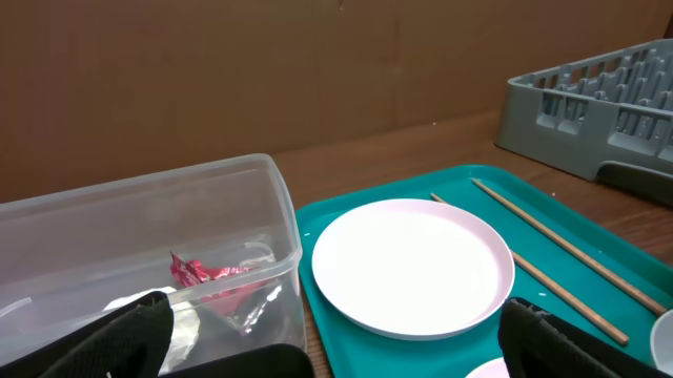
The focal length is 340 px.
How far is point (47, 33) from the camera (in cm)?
44.2
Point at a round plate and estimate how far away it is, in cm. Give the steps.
Pixel: (413, 266)
Edge pixels: (312, 269), (514, 269)
Apparent span = 514 - 312 = 202 px
True span ≈ 18.2 cm
Depth = focal length · true span / apparent span = 340 · 18.2 / 202 = 30.6 cm
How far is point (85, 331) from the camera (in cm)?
6.9
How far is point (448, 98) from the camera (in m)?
0.672
